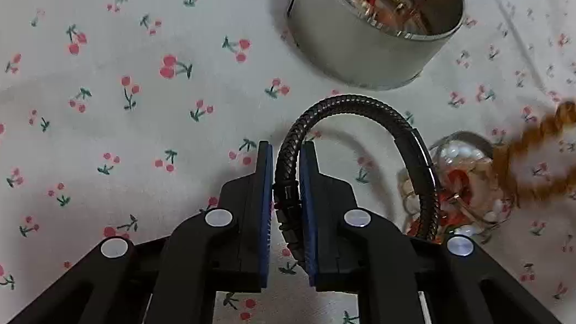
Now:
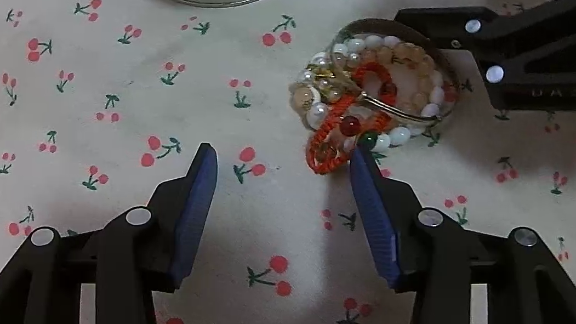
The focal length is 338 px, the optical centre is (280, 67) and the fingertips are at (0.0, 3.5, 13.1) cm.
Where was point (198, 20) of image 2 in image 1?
[339, 94]
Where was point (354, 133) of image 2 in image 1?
[442, 224]
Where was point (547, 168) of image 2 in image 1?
[555, 278]
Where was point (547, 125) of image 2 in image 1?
[565, 245]
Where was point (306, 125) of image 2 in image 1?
[405, 208]
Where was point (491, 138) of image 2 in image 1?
[524, 247]
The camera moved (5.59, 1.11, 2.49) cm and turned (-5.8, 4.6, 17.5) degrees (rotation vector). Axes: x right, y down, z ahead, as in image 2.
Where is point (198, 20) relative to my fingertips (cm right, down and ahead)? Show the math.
Match in image 1: (339, 94)
Lens distortion: small
Without the rotation = (339, 94) rotated by (5.8, -4.6, -17.5) degrees = (312, 45)
Parallax in x = 312 - 198 = 114 px
Pixels from centre = 312 - 280 = 32 px
Depth = (focal length * move right - pixels from centre * move ahead) / parallax = (338 * 5.59 - 32 * 2.49) / 114 = (1889.42 - 79.68) / 114 = 1809.74 / 114 = 15.9 cm
Right of the camera ≈ -4.0 cm
Down from the camera ≈ -2.3 cm
Offset = (right, down, depth) - fingertips = (-4.0, -2.3, 15.9) - (0.0, 3.5, 13.1) = (-4.0, -5.8, 2.8) cm
If I closed now, would that point be between the fingertips? no
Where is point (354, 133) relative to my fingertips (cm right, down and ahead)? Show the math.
Match in image 1: (442, 224)
Lens distortion: too large to triangulate
Depth by eye ≈ 12.8 cm
Right of the camera = (x - centre x) * depth / focal length = (354 - 280) * 12.8 / 338 = 2.8 cm
Down from the camera = (y - centre y) * depth / focal length = (133 - 67) * 12.8 / 338 = 2.5 cm
Offset = (right, down, depth) - fingertips = (2.8, 2.5, 12.8) - (0.0, 3.5, 13.1) = (2.8, -1.0, -0.3) cm
If I closed now, would that point be between the fingertips? maybe
